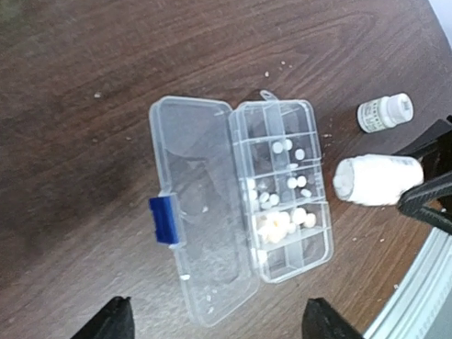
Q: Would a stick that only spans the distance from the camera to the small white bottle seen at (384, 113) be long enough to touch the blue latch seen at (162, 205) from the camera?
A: yes
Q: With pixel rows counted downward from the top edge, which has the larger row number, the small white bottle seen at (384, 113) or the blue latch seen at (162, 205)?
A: the blue latch
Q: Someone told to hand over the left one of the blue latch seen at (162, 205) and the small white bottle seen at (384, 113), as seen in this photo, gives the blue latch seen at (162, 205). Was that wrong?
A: no
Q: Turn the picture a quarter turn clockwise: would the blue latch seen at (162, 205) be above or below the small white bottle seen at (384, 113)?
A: above
